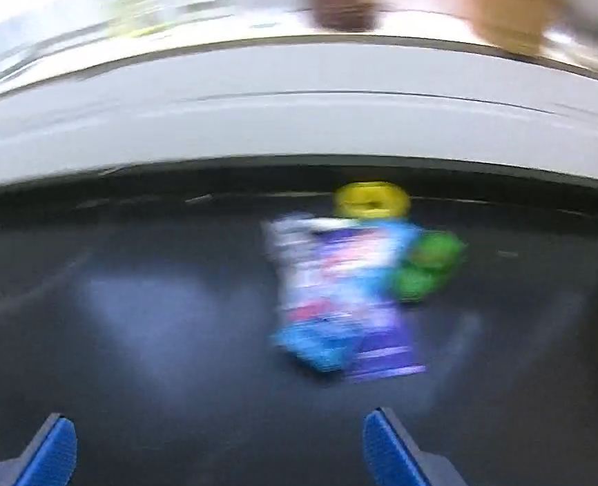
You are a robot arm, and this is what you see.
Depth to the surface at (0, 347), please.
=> 336 mm.
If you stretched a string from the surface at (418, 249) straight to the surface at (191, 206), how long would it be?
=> 243 mm.
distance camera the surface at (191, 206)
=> 454 mm.
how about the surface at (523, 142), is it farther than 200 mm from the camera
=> Yes.
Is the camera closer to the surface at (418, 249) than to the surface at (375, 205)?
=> Yes.
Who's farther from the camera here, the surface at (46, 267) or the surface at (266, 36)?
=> The surface at (46, 267).
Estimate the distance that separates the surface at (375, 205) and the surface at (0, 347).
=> 412 mm.
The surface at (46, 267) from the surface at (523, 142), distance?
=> 535 mm.
